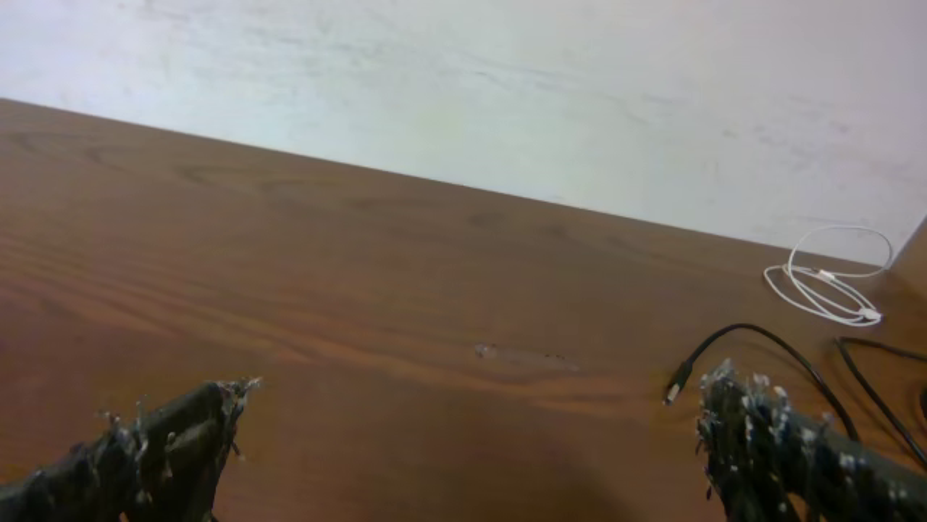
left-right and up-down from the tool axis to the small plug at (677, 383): 16.6 centimetres right and 16.6 centimetres down
